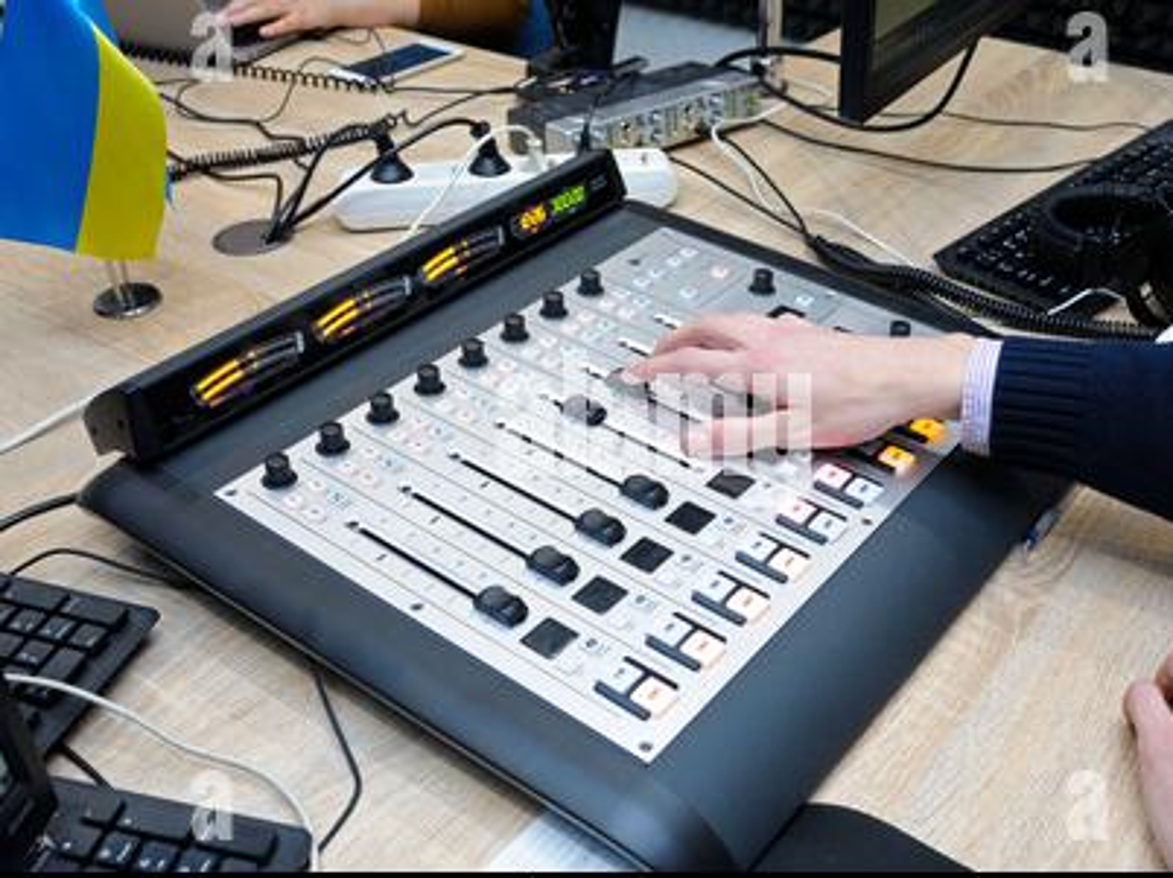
- less depth (the black cable at [926, 158] vs the paper on desk at [555, 850]): the paper on desk
- farther from viewpoint the black mixer casing at [512, 721] vs the smartphone on desk at [401, 62]: the smartphone on desk
- the computer keyboard at [1127, 164] z distance from camera: 163.5 cm
- straight-line distance the black cable at [926, 158] to the computer keyboard at [1127, 164]: 18.2 cm
- the point at [1008, 698] camera distance: 112.8 cm
- estimated depth of the point at [590, 657]: 109.5 cm
- estimated depth of the point at [415, 669]: 109.6 cm
- the point at [1081, 436] range from camera: 119.0 cm
